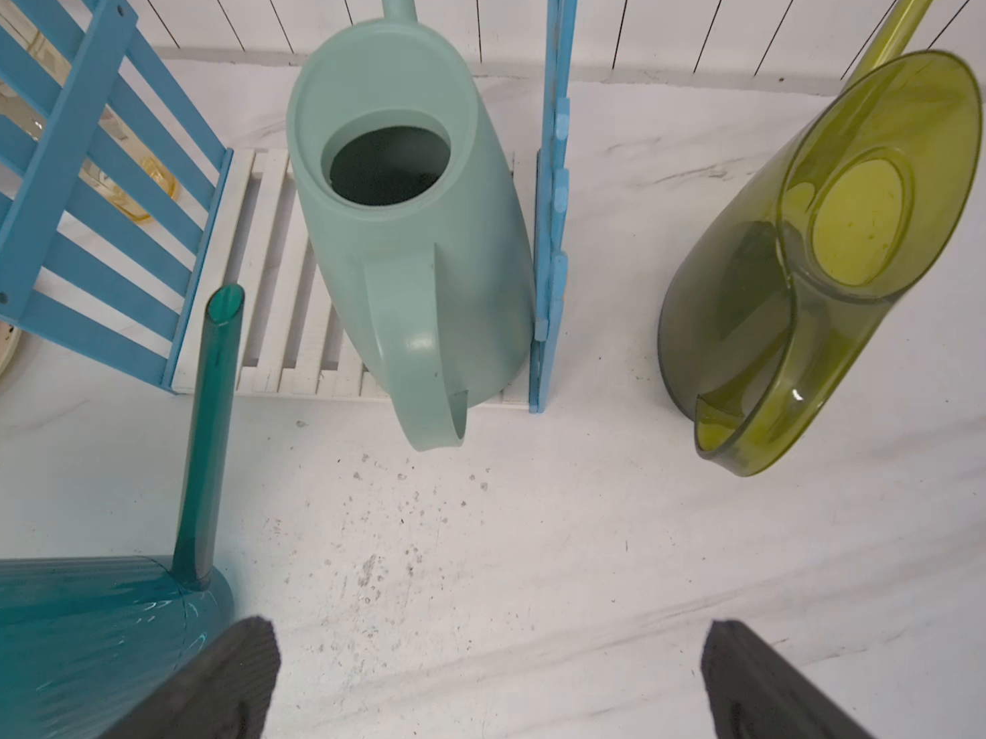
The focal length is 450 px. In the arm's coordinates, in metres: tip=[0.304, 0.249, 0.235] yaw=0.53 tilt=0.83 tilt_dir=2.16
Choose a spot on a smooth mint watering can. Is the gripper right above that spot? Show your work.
Smooth mint watering can: pixel (411, 209)
Going straight down, the gripper lands at: (516, 593)
Offset right in the picture ≈ -0.037 m
Offset up in the picture ≈ 0.136 m
Picture right, in the arm's axes = (cos(yaw), sin(yaw)) = (cos(0.53), sin(0.53)) = (0.863, 0.506)
Picture up, in the arm's axes = (-sin(yaw), cos(yaw)) = (-0.506, 0.863)
Move = offset right * picture right + offset up * picture up = -0.037 * (0.863, 0.506) + 0.136 * (-0.506, 0.863) = (-0.101, 0.099) m
Goal = tip + move = (0.304, 0.249) + (-0.101, 0.099) = (0.203, 0.348) m
Length of the move = sqrt((-0.101)^2 + 0.099^2) = 0.141 m
Lined up (within 0.02 m)? 0.141 >= 0.02, so no
